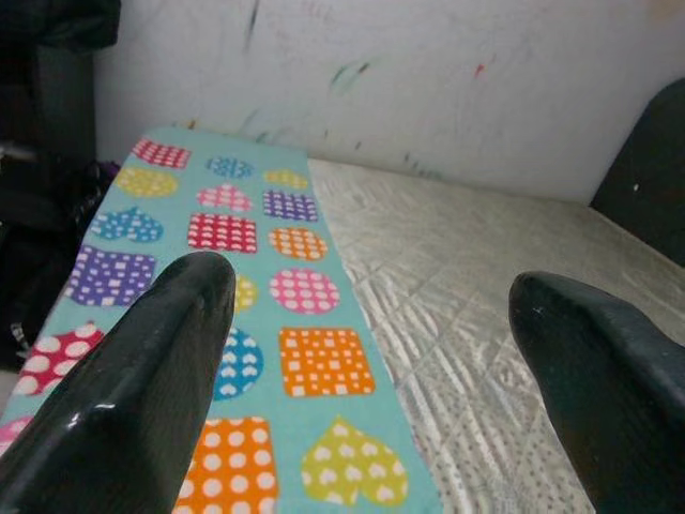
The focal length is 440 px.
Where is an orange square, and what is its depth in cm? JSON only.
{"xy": [324, 361], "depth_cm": 66.4}
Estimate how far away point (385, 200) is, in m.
1.29
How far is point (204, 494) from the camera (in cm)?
45.4
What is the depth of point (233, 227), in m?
0.92
